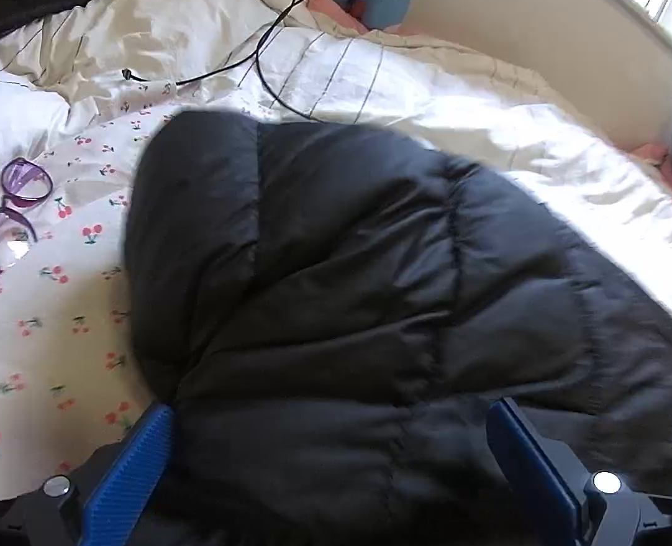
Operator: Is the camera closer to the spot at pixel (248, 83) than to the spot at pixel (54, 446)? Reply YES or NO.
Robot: NO
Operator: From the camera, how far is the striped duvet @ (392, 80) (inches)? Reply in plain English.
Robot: About 20.0 inches from the camera.
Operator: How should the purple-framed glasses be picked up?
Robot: Grip them gently by the frame so the lenses don't get scratched or the frame bent.
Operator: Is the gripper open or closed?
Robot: Wide open
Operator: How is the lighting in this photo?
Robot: Bright daylight, with some overexposed bedding
